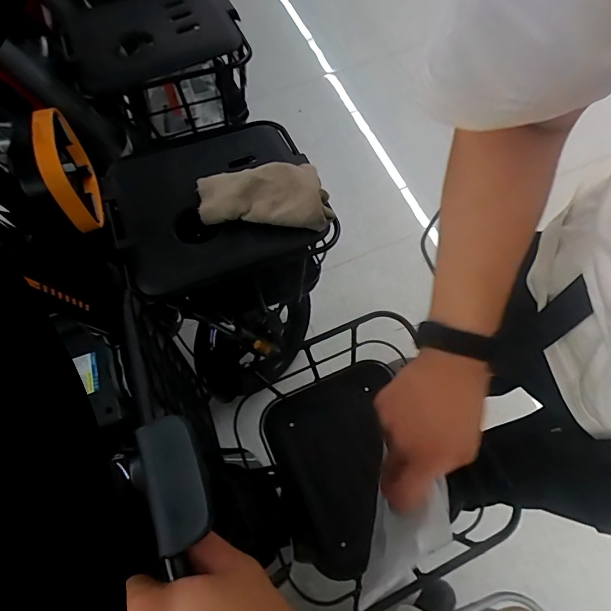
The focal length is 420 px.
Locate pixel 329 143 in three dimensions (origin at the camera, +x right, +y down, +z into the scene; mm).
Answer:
(88, -587, 1509)

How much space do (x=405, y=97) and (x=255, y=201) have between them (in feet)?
3.60

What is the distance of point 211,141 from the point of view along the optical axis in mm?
719

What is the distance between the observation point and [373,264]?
4.388 ft

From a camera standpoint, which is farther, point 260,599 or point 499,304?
point 499,304

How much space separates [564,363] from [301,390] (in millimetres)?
383

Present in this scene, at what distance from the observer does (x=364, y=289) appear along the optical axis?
132.1 centimetres

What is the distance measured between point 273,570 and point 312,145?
1310 millimetres

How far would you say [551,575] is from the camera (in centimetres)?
106.1

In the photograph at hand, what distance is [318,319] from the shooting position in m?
1.30

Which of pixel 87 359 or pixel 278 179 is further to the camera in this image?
pixel 87 359

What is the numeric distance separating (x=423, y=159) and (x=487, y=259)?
1.27 metres

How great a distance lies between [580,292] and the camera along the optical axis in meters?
0.38

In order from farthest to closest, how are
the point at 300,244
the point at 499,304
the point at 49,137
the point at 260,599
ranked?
the point at 300,244 → the point at 49,137 → the point at 499,304 → the point at 260,599

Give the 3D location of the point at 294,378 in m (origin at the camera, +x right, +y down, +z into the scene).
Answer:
(-0.029, 0.197, 1.120)

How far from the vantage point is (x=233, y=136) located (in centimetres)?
71.9

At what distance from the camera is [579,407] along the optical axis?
1.416ft

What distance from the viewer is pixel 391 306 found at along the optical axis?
1.35 m

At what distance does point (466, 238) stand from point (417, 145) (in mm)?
1268

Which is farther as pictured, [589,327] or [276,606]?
[589,327]

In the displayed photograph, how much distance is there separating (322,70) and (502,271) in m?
1.57

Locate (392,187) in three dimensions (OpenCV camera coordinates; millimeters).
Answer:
(309, -420, 1482)

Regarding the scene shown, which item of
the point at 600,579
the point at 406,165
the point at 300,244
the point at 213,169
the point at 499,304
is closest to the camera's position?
the point at 499,304
